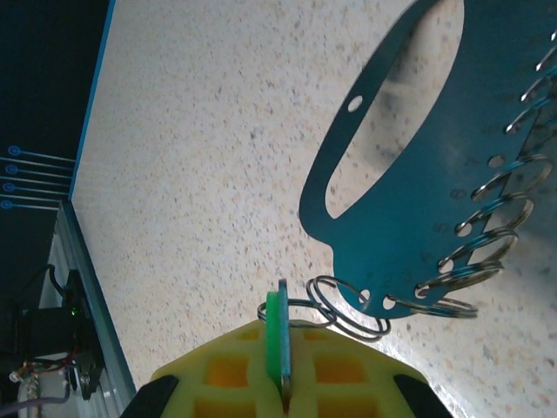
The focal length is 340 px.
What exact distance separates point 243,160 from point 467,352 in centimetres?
17.2

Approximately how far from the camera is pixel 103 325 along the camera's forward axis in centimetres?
42.6

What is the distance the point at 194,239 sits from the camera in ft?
0.91

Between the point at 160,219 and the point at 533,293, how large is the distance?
0.968 feet

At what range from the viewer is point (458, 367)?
0.13m

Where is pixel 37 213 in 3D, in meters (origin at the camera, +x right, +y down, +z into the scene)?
(-0.486, 0.003, 0.677)

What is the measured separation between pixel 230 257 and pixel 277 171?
0.07 metres

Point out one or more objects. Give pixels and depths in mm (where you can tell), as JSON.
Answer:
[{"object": "keyring", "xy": [473, 276]}, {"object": "green-headed key", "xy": [277, 334], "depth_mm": 70}]

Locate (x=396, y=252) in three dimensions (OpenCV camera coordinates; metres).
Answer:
(0.048, 0.016, 0.140)

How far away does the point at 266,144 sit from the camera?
220mm

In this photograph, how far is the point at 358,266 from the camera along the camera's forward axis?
0.15m

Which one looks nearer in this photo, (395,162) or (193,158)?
(395,162)

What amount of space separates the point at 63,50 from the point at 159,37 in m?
0.32

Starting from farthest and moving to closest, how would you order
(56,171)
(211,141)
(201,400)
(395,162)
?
(56,171) → (211,141) → (395,162) → (201,400)

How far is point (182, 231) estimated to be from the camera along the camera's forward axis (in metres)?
0.29

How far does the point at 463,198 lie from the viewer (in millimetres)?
124

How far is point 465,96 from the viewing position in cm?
12.8

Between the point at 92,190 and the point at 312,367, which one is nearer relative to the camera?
the point at 312,367
